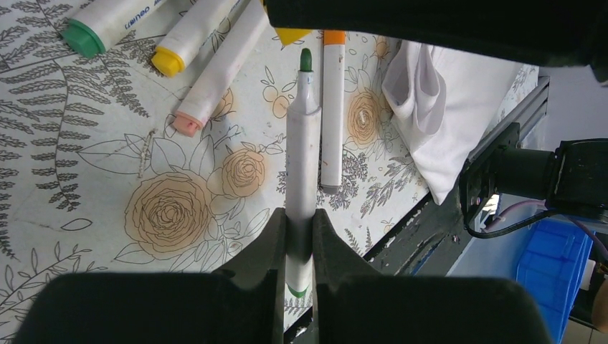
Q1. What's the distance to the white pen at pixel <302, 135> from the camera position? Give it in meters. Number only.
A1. 0.108

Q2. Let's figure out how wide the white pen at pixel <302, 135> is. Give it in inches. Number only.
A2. 0.4

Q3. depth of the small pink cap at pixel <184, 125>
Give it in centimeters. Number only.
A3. 13.0

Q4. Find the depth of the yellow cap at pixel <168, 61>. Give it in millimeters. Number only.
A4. 121

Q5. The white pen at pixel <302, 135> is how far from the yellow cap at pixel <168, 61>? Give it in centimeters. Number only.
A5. 6.3

